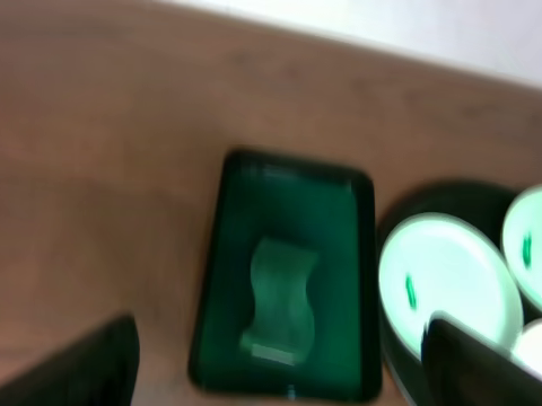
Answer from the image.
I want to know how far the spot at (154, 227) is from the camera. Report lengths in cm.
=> around 42.2 cm
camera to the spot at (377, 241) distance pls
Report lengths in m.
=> around 0.448 m
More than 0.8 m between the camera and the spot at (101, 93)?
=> no
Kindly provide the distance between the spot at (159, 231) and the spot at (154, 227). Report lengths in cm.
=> around 0.9 cm
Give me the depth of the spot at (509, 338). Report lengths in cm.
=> around 41.4 cm
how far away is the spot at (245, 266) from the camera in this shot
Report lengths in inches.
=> around 16.3 in
